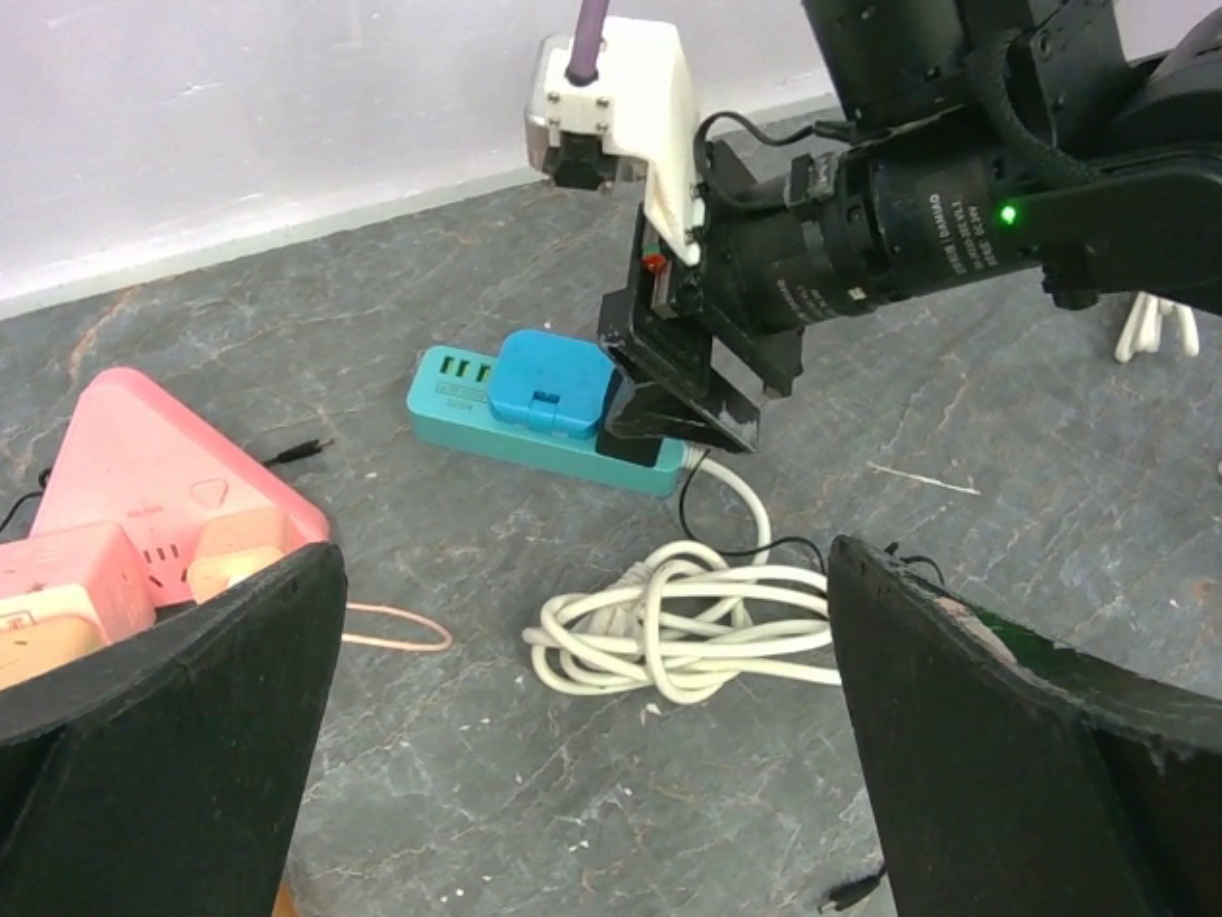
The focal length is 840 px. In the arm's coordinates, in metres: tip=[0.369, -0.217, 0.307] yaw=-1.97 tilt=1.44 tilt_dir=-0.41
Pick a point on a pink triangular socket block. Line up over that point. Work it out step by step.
Pink triangular socket block: pixel (147, 493)
Going straight down, the gripper lands at: (549, 816)
Error right in the image ≈ -0.193 m
Error up in the image ≈ 0.130 m
Image right, in the arm's axes = (cos(yaw), sin(yaw)) = (cos(-1.97), sin(-1.97)) = (-0.389, -0.921)
Image up, in the arm's axes = (-sin(yaw), cos(yaw)) = (0.921, -0.389)
Move = error right × image right + error up × image up = -0.193 × (-0.389, -0.921) + 0.130 × (0.921, -0.389) = (0.195, 0.127) m
New position = tip + move = (0.369, -0.217) + (0.195, 0.127) = (0.564, -0.090) m
Distance to move = √(0.195² + 0.127²) = 0.233 m
Already lined up (within 0.02 m)? 0.233 ≥ 0.02, so no
